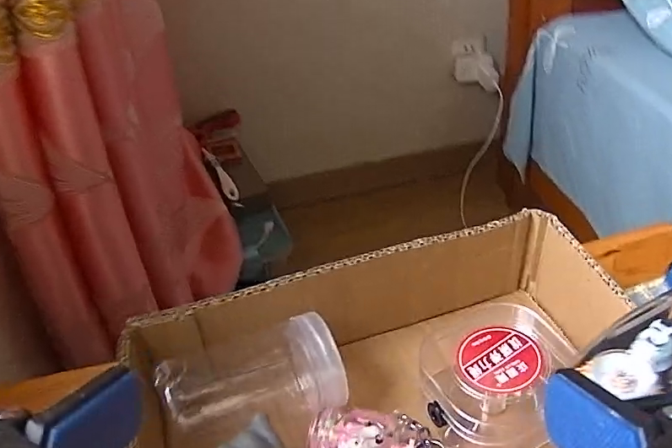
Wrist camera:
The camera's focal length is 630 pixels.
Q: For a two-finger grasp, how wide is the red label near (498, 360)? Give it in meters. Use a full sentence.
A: A gripper closing on the red label near (498, 360) needs an opening of about 0.044 metres.
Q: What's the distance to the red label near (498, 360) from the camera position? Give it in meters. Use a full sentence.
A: The z-distance from the camera to the red label near (498, 360) is 0.302 metres.
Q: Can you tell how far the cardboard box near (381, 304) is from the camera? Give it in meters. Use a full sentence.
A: The image puts the cardboard box near (381, 304) at a depth of 0.359 metres.
